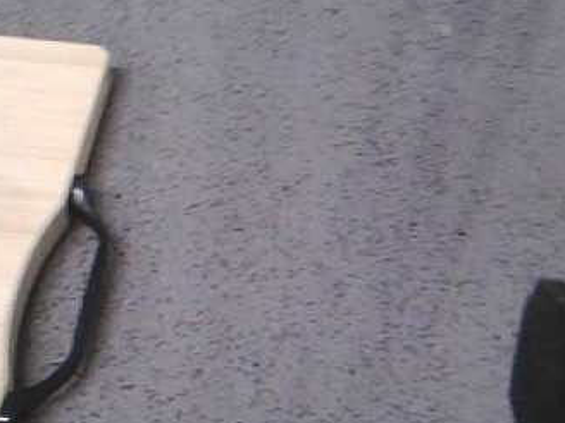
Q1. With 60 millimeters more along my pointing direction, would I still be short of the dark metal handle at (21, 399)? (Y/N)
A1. Y.

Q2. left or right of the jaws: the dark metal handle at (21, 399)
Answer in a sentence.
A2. The side of the gripper that the dark metal handle at (21, 399) is on is the left.

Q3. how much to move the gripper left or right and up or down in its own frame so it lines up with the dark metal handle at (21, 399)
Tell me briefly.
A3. You'd move 73 millimeters to the left and 118 millimeters down.

